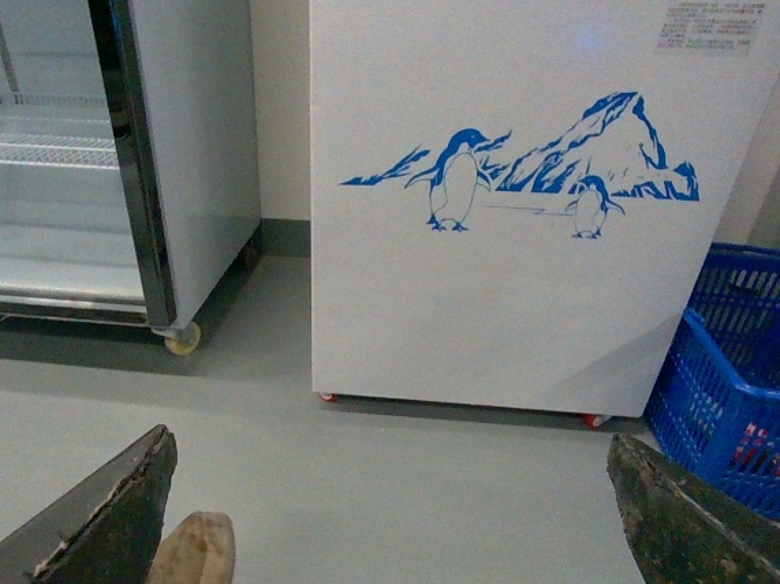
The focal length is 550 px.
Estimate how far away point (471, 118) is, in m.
0.600
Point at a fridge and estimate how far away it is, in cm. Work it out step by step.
Position in the image: (526, 163)
Edge pixels: (313, 208), (723, 208)
Size in the image = 723 - 313 = 410 px
Real size: about 47.9 cm
Depth = focal length * real size / size in the image = 550 * 47.9 / 410 = 64.3 cm
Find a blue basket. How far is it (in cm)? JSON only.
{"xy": [715, 401], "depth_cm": 67.2}
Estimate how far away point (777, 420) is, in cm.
62.9
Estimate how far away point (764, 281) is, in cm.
86.8
